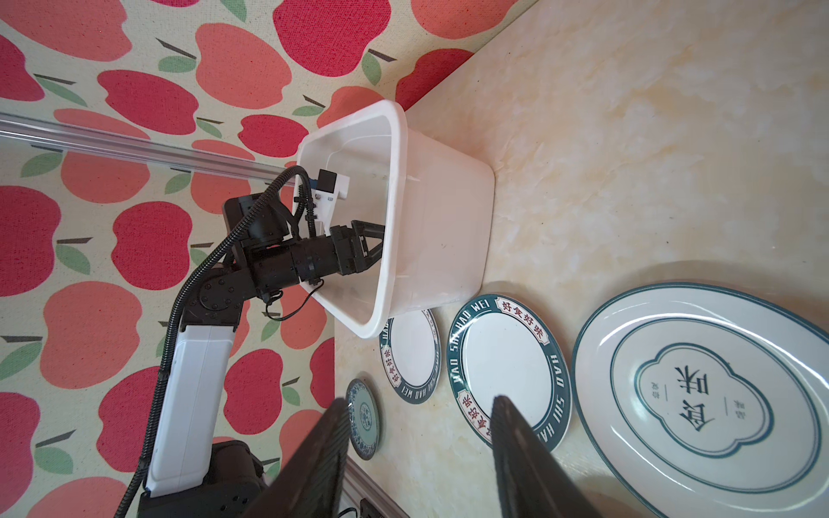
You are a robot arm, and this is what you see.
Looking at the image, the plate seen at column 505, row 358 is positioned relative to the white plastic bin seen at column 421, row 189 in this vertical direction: down.
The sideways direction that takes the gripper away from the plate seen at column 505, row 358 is left.
